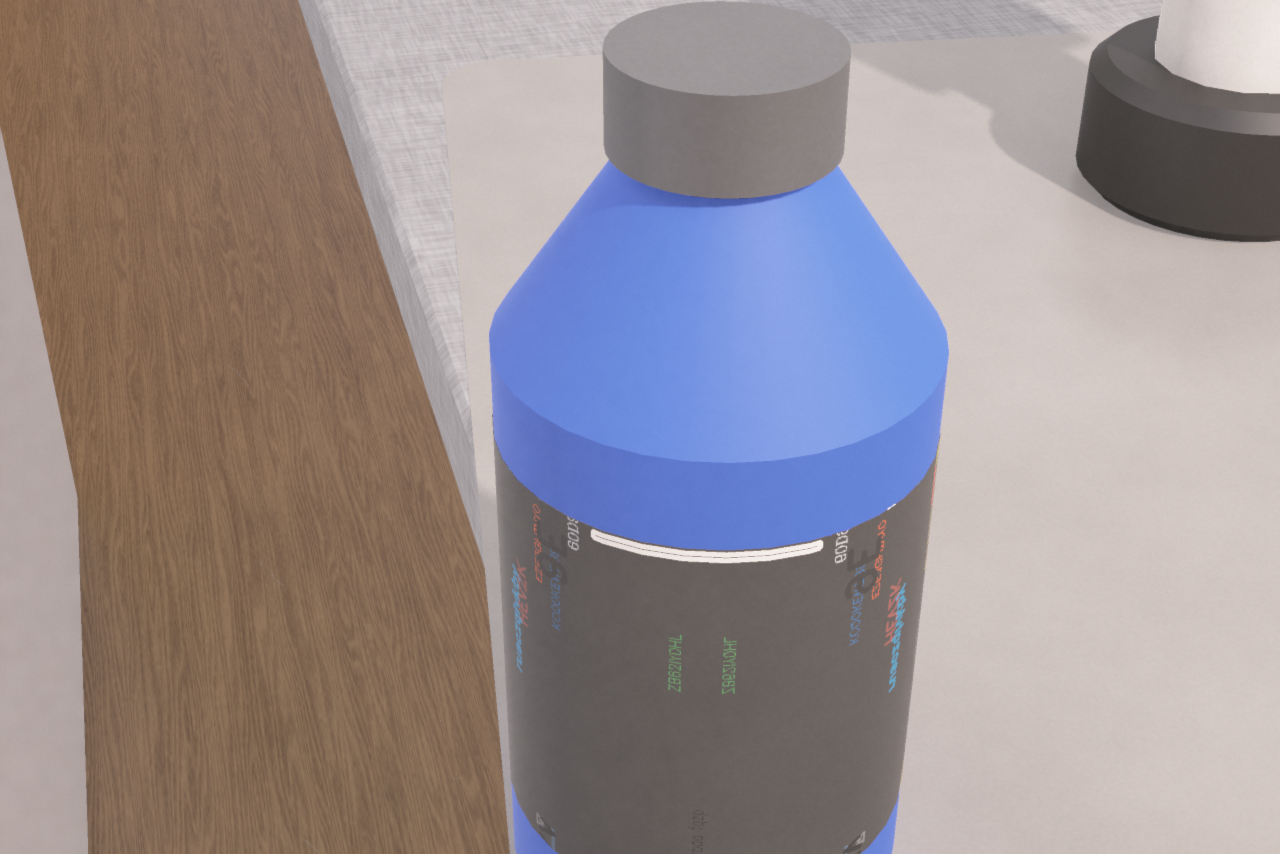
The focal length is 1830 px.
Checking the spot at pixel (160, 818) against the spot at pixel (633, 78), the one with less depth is the spot at pixel (633, 78).
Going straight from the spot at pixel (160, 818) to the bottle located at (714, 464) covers 1.442m.
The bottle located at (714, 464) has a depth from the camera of 0.218m.
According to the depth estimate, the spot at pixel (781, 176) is 0.215m from the camera.
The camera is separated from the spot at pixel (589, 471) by 0.224m.
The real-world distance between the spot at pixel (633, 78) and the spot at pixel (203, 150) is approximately 2.559m.
